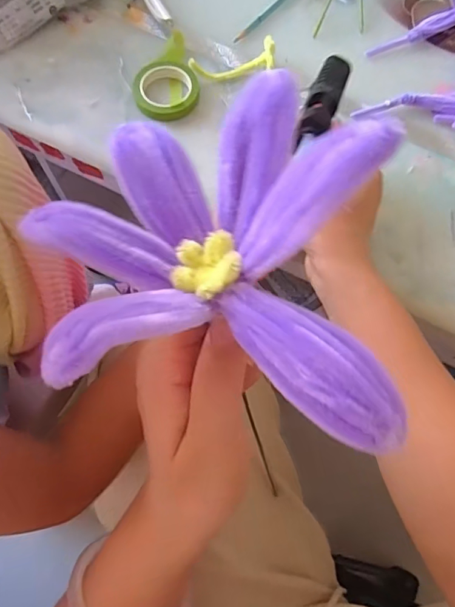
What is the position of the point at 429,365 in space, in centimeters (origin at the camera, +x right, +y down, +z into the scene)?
(12.7, 3.9, 28.3)

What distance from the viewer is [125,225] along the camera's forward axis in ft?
0.553

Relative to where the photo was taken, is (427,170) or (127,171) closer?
(127,171)

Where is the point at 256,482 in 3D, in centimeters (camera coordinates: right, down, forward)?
(2.4, 15.0, 37.9)

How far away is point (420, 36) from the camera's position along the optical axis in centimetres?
47.6

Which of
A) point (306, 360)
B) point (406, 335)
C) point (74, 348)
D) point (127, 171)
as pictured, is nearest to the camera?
point (74, 348)

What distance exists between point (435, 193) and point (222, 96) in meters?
0.225

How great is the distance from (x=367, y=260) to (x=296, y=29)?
0.324 m

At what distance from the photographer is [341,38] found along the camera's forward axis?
1.582 feet

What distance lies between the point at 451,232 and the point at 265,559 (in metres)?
0.325

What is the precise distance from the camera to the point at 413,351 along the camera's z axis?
285 millimetres

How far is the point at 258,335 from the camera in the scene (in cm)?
15.6

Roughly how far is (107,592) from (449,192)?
1.354 ft

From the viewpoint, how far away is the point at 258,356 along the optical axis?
15.7 centimetres

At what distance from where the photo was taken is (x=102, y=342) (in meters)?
0.113

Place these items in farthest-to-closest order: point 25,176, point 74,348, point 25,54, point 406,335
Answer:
point 25,54 > point 406,335 > point 25,176 > point 74,348

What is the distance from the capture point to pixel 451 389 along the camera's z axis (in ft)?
0.925

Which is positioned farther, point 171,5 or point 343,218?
point 171,5

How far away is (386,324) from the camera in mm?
288

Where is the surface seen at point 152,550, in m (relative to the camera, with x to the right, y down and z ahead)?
(-0.035, 0.114, 0.209)

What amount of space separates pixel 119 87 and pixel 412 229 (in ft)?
1.033

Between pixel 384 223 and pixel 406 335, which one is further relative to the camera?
pixel 384 223

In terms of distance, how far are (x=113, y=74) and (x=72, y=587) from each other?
1.443 ft
